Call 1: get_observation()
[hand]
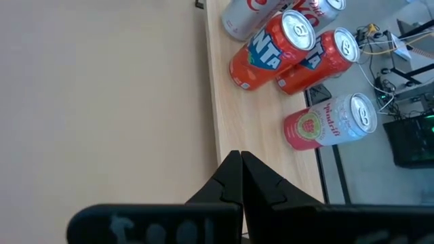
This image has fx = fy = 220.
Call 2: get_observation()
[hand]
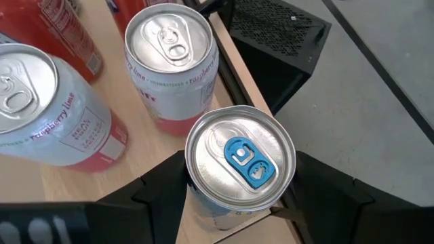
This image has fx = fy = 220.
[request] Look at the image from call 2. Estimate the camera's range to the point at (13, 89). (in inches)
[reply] 4.6
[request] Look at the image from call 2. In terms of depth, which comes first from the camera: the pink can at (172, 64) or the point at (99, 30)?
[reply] pink can at (172, 64)
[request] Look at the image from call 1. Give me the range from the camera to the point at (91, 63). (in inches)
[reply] 12.0
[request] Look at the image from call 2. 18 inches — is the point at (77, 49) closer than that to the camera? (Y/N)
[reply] Y
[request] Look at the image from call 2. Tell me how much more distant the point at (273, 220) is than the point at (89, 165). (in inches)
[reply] 2.9
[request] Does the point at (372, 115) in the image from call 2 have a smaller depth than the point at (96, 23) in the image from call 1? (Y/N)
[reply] N
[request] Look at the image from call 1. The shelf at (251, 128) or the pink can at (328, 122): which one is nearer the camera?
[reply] pink can
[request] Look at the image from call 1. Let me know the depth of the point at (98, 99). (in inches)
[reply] 11.8
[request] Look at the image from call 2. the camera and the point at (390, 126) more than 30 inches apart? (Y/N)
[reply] Y
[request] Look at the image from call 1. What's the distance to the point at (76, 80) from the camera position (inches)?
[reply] 11.5
